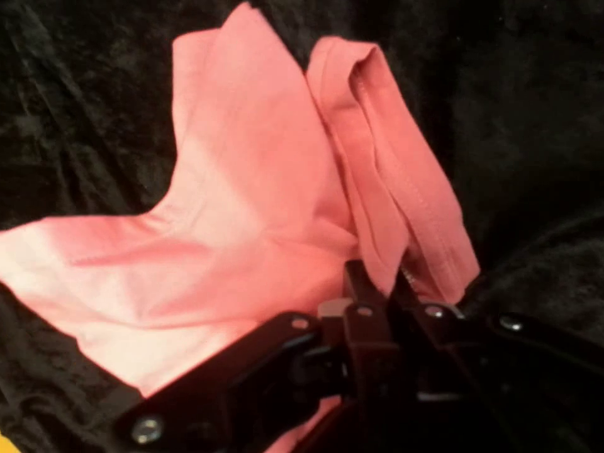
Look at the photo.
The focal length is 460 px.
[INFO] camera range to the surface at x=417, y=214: 17.1 centimeters
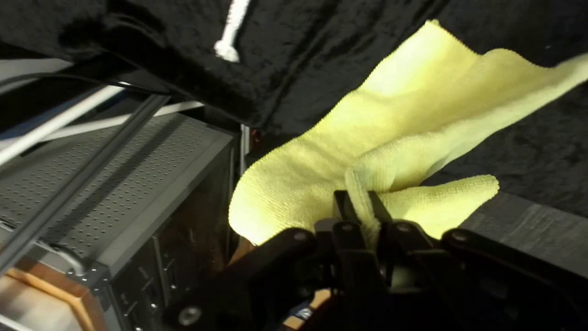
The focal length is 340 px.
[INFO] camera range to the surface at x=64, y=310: 85.5 centimeters
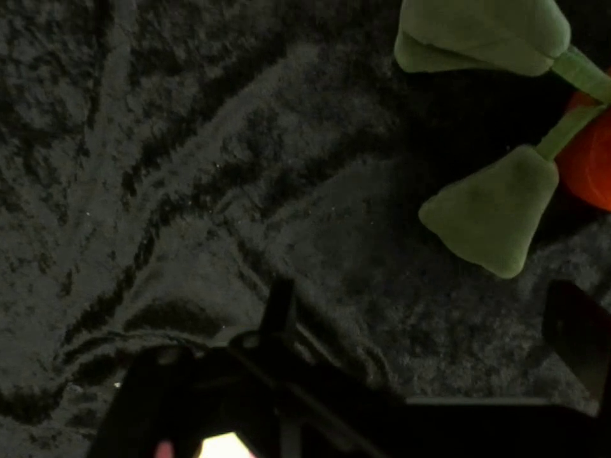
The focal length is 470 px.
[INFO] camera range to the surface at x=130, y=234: 30.3 centimeters
